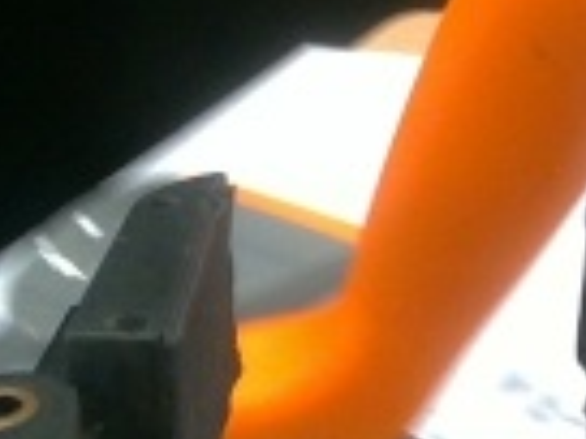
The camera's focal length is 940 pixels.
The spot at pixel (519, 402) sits 328 mm from the camera.
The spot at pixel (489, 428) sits 323 mm from the camera.
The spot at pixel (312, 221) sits 475 mm from the camera.
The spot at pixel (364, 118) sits 558 mm from the camera.
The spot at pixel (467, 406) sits 334 mm from the camera.
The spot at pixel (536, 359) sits 341 mm from the camera.
